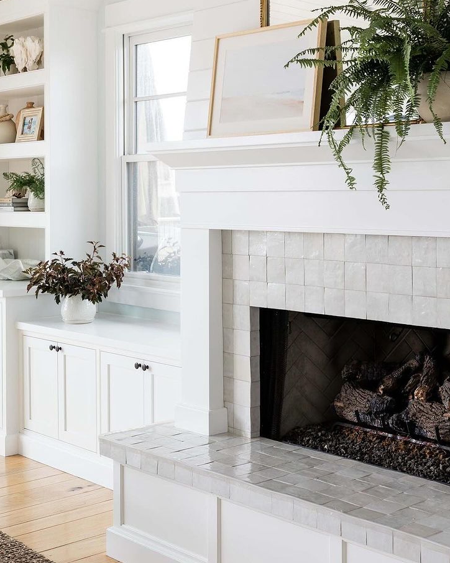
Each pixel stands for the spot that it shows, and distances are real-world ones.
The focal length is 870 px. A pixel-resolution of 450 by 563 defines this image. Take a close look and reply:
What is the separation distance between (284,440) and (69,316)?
1.65 metres

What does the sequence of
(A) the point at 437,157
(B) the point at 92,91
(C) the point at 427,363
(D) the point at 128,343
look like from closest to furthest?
(A) the point at 437,157
(C) the point at 427,363
(D) the point at 128,343
(B) the point at 92,91

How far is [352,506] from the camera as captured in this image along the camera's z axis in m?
2.55

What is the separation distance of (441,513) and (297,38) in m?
1.56

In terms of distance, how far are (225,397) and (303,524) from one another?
2.79 ft

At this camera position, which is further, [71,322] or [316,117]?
[71,322]

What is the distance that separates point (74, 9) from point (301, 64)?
2.41 meters

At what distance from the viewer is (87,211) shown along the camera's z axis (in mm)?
4798

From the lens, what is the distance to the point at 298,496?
265 centimetres

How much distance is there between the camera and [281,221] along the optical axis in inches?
118

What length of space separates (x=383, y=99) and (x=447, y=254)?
54cm

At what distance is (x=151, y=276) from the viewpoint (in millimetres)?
4575

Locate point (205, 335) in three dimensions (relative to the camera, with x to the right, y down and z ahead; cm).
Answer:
(-7, 20, 333)

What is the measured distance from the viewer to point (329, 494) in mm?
2655

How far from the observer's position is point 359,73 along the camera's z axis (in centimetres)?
246

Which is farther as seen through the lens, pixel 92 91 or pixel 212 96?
pixel 92 91

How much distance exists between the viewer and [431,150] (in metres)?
2.47

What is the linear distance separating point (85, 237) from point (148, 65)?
0.99 m

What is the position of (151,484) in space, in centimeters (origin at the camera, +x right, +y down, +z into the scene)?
(-26, 73, 317)

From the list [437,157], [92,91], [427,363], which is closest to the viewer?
[437,157]

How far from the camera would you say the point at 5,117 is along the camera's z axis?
16.6ft

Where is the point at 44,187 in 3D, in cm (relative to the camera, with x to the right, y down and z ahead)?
(-100, -52, 482)
